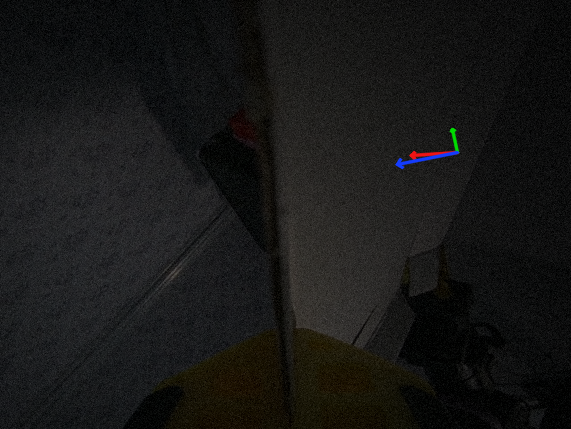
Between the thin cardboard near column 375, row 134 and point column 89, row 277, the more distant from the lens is point column 89, row 277.
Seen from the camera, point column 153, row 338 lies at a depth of eighty-seven centimetres.
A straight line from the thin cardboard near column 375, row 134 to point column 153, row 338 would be ninety centimetres long.
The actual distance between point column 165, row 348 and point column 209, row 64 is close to sixty-nine centimetres.
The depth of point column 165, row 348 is eighty-six centimetres.
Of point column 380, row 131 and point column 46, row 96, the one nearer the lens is point column 380, row 131.
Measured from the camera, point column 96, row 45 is forty-eight centimetres away.
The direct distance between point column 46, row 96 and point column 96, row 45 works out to ten centimetres.
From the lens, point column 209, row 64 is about forty-six centimetres away.
